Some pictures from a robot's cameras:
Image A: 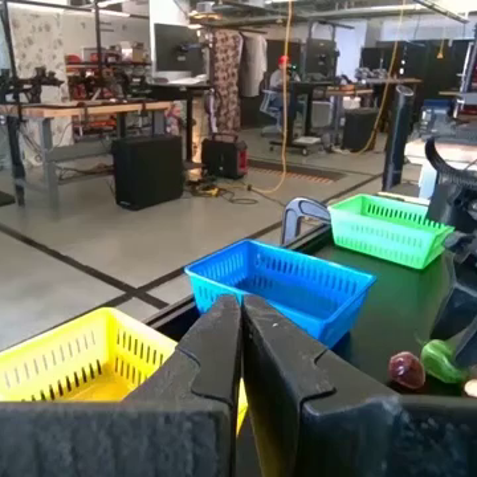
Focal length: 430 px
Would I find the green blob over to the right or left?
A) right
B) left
A

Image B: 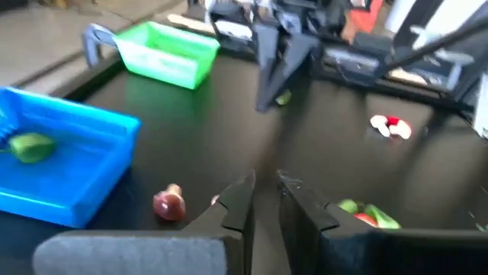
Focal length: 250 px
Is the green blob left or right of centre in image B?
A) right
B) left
B

